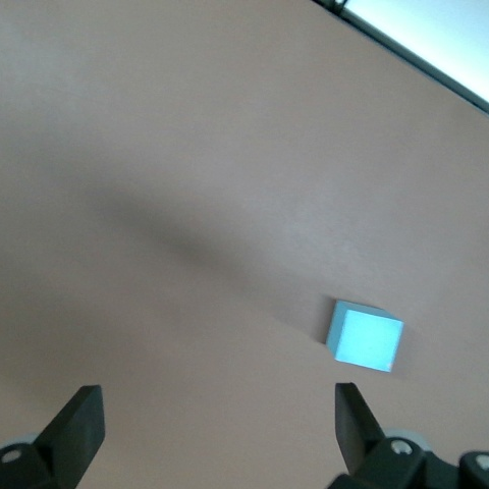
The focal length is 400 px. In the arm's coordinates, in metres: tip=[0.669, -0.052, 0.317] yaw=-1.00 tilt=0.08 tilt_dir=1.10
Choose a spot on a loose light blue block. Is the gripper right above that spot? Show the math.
Loose light blue block: pixel (365, 338)
Going straight down, the gripper lands at: (246, 283)
Error right in the image ≈ 0.131 m
Error up in the image ≈ -0.055 m
Image right, in the arm's axes = (cos(yaw), sin(yaw)) = (cos(-1.00), sin(-1.00)) = (0.540, -0.841)
Image up, in the arm's axes = (-sin(yaw), cos(yaw)) = (0.841, 0.540)
Move = error right × image right + error up × image up = 0.131 × (0.540, -0.841) + (-0.055) × (0.841, 0.540) = (0.024, -0.140) m
Goal = tip + move = (0.669, -0.052) + (0.024, -0.140) = (0.693, -0.192) m
Length of the move = √(0.024² + (-0.140)²) = 0.142 m
Lined up (within 0.02 m)? 0.142 ≥ 0.02, so no
